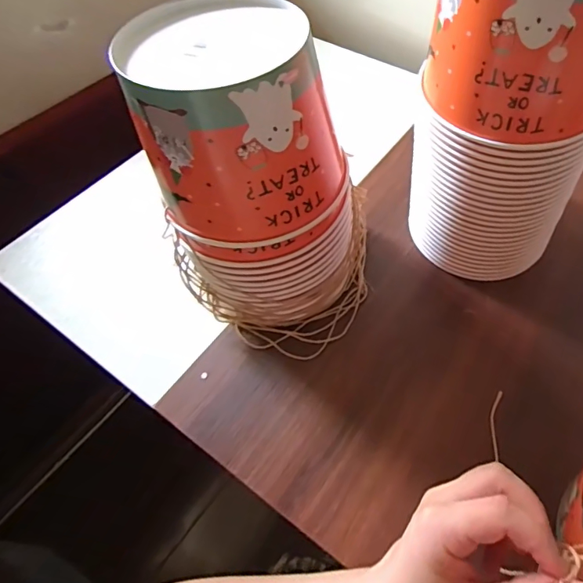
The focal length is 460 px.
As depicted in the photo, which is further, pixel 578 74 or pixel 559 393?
pixel 559 393

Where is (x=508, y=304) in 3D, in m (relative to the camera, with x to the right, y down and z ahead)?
(0.225, 0.012, 0.447)

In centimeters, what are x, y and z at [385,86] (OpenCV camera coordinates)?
(15.1, -33.4, 67.9)

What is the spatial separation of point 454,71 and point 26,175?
2.510 ft

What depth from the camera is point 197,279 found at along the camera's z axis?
1.543ft

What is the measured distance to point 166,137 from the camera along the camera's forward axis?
12.25 inches

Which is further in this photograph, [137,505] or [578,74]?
[137,505]

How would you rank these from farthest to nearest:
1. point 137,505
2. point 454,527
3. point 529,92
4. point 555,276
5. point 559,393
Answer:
point 137,505, point 555,276, point 559,393, point 529,92, point 454,527

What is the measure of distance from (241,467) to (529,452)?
241 millimetres

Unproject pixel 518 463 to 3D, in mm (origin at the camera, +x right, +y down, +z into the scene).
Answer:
(192, 141, 381)

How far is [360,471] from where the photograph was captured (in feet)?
1.333

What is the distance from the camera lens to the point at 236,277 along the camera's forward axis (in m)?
0.424

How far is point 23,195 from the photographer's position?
0.852 m

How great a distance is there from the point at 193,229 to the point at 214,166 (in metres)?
0.079

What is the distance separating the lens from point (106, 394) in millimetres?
1304

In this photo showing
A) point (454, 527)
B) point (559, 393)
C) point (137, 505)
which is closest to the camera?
point (454, 527)

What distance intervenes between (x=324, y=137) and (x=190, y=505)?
1258 mm

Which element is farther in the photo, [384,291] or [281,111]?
[384,291]

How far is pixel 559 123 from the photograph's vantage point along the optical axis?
0.288 metres

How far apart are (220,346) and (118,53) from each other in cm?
27.7

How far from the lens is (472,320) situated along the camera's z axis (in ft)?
1.468

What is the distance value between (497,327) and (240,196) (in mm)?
283

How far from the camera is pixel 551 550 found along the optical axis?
0.755 feet
